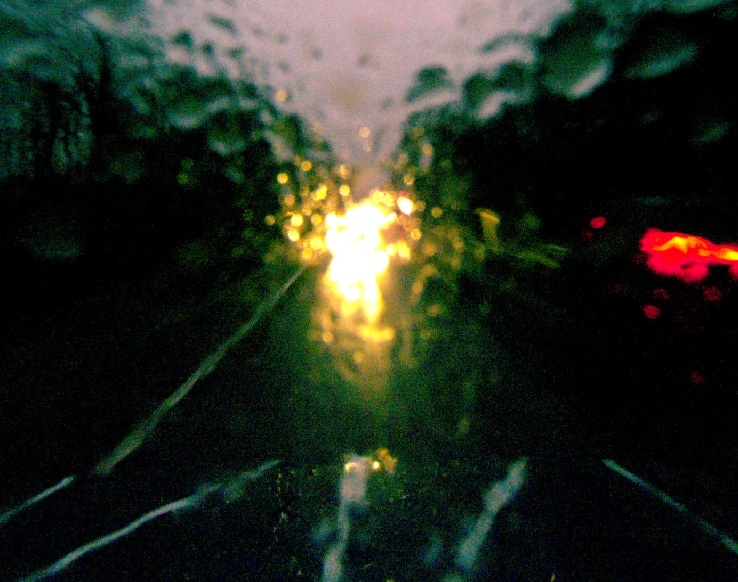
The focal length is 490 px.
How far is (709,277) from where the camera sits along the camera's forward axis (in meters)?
3.99

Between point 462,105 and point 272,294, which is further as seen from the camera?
point 462,105

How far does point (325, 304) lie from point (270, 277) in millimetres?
5388

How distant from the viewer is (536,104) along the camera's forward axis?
151 feet

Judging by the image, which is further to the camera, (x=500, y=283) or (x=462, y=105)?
(x=462, y=105)

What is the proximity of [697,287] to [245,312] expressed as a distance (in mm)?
6748

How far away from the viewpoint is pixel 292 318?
310 inches

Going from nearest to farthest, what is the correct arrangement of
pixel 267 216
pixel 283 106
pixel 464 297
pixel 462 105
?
pixel 464 297 → pixel 283 106 → pixel 267 216 → pixel 462 105

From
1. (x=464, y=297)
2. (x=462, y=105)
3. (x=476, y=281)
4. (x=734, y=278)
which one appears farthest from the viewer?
(x=462, y=105)

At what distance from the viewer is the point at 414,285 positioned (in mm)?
10754

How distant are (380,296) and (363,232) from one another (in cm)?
2278

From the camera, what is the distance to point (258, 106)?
131 ft

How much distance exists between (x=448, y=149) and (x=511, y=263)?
209ft

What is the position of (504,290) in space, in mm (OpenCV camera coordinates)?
(2771, -32, 10178)

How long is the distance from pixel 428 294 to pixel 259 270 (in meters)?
7.32

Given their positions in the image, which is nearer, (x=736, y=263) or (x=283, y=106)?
(x=736, y=263)

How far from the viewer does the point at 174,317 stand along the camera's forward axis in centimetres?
884

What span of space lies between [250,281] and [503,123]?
4543cm

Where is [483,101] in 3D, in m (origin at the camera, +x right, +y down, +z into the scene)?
(10.79, -17.81, 43.91)

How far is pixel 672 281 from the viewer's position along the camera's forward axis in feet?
14.5

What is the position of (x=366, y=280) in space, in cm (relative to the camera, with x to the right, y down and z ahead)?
(-10, -26, 1180)

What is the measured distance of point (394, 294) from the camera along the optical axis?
9822mm

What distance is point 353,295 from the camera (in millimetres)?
9791
